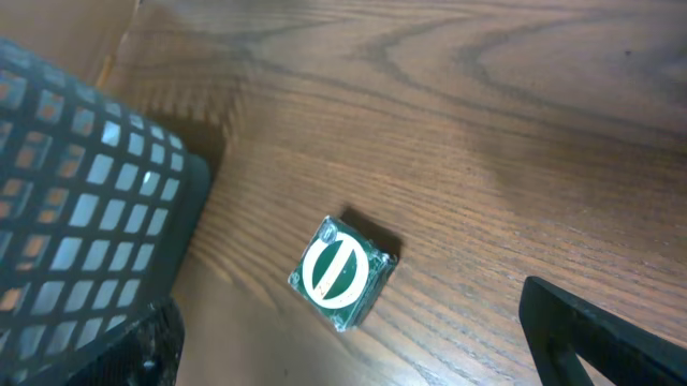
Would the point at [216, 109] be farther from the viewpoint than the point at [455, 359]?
Yes.

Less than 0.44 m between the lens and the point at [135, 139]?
Yes.

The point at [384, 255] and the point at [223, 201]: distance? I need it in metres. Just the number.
0.203

